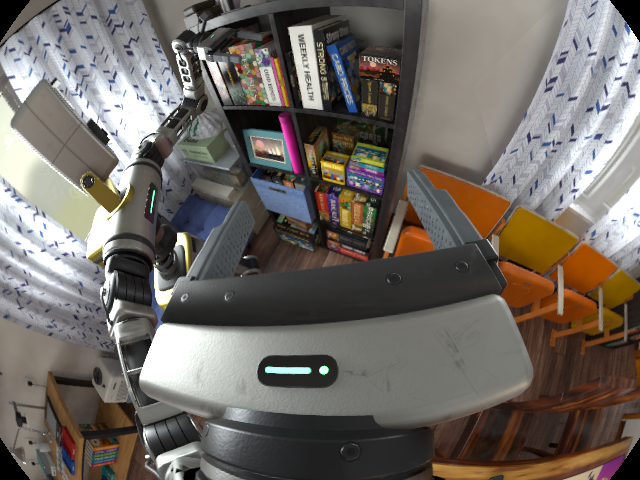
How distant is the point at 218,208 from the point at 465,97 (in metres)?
1.479

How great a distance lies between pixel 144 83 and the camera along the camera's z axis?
840 millimetres

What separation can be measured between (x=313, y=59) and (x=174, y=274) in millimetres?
778

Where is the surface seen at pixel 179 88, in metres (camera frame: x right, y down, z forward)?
(-0.957, -1.032, 1.091)

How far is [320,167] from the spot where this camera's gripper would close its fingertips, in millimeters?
844

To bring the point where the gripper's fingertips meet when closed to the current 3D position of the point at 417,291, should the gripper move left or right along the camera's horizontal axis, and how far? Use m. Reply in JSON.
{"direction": "right", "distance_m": 0.021}

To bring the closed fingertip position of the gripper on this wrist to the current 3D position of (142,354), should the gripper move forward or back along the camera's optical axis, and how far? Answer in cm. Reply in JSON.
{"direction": "forward", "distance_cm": 8.4}

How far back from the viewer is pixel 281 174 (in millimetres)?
1150

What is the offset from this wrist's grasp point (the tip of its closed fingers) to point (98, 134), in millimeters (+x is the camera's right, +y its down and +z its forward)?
(-411, -165, 90)

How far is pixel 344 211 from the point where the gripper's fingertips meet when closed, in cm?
98.1

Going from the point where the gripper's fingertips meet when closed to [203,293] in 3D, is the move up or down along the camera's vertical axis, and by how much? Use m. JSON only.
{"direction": "down", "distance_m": 0.048}

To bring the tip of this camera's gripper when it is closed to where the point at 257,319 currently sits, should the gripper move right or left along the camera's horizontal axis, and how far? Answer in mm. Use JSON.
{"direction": "left", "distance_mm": 21}

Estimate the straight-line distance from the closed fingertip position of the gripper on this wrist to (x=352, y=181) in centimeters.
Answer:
79.1

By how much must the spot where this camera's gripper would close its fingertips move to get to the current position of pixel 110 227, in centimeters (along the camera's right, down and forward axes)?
(-44.1, 0.3, 18.0)

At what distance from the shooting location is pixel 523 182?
2.324 ft

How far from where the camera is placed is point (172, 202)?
1.421 meters

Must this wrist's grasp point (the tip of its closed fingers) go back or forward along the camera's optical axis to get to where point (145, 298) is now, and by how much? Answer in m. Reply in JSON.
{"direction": "forward", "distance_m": 0.175}

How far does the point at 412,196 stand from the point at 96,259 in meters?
0.657

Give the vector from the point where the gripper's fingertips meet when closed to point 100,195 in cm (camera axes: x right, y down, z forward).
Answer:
(-42.2, -5.5, 13.1)

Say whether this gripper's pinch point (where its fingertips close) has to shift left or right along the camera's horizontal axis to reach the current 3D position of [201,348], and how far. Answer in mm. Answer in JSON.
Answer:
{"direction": "left", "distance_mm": 37}
